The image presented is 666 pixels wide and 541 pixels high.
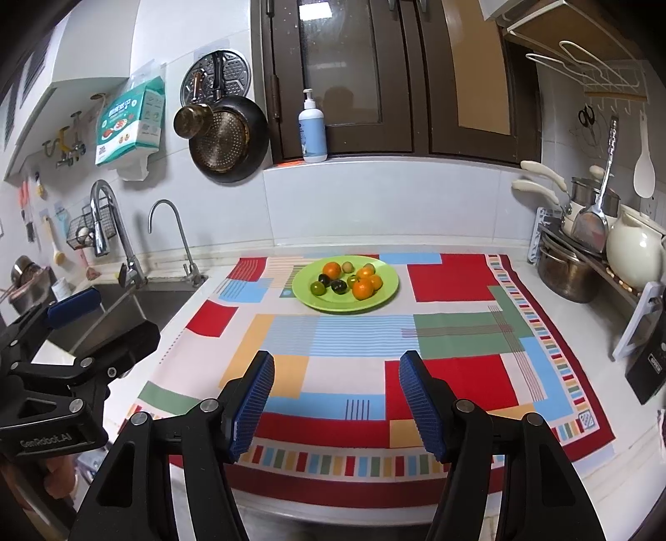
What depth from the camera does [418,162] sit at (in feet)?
1.702

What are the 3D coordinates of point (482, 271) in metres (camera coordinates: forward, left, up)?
(0.550, -0.353, 0.036)

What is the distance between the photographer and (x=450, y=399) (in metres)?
0.078

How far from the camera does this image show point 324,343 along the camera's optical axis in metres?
0.404

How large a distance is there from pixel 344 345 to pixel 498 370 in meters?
0.246

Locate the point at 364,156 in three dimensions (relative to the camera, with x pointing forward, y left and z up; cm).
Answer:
(57.6, -6.9, 32.1)

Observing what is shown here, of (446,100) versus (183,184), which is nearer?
(446,100)

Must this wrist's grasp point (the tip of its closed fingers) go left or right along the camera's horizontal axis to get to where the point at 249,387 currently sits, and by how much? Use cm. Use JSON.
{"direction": "left", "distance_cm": 3.3}

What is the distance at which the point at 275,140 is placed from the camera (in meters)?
0.581

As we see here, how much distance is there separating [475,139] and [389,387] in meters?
0.624

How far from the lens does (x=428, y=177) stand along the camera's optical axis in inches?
21.02

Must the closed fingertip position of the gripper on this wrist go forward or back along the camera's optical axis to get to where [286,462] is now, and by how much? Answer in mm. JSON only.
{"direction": "forward", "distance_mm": 106}

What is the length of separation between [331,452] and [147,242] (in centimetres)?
87.0

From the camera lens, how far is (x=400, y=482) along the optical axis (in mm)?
205

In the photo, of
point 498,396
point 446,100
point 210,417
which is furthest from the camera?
point 446,100

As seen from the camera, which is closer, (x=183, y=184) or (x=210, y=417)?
(x=210, y=417)

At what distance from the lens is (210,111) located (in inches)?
17.29

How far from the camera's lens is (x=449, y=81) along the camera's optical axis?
44.1cm

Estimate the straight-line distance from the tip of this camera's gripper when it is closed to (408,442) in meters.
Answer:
0.202

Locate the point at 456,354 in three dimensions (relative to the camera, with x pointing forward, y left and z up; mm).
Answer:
(354, -184, -105)

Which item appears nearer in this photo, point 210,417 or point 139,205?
point 210,417

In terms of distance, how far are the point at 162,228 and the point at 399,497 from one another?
88.6cm

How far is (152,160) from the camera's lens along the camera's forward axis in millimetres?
549

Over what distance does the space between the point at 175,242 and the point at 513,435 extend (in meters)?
0.878

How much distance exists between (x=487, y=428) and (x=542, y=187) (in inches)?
25.01

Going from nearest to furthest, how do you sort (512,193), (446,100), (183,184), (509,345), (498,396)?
(498,396) → (509,345) → (446,100) → (512,193) → (183,184)

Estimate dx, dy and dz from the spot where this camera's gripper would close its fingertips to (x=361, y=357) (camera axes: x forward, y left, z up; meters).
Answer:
(0.243, -0.035, -0.070)
